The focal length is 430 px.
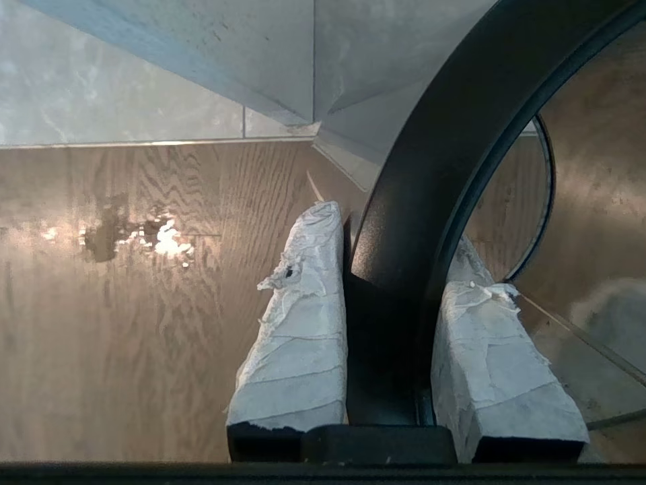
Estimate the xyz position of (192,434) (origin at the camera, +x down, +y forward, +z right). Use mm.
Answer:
(300, 683, -203)

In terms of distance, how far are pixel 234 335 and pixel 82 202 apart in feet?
1.081

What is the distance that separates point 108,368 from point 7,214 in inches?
12.33

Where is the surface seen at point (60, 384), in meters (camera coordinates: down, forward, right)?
(0.240, 0.745, -0.442)

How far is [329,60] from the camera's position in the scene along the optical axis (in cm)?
59.0

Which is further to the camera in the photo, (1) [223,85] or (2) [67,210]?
(2) [67,210]

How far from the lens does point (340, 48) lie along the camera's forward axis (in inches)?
23.07

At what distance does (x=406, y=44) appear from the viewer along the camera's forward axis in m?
0.563

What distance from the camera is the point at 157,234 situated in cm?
67.5

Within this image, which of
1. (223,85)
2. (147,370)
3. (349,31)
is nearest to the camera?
(223,85)

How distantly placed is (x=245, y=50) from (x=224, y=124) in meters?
0.251

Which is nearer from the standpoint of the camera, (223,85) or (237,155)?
(223,85)

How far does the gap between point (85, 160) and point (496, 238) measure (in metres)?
0.633

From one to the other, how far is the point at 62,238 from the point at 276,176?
0.385 meters

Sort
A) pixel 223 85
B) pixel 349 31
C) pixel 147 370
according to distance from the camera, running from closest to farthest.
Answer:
pixel 223 85 < pixel 349 31 < pixel 147 370

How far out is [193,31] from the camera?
1.042ft

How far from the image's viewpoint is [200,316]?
663 mm

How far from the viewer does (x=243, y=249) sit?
63.8 centimetres

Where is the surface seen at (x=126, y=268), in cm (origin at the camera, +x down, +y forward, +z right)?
(4.1, 69.5, -30.9)

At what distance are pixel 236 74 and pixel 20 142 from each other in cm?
55.3

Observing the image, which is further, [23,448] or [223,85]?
[23,448]

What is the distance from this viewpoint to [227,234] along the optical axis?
2.111 feet

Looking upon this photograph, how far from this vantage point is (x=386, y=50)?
1.870 feet
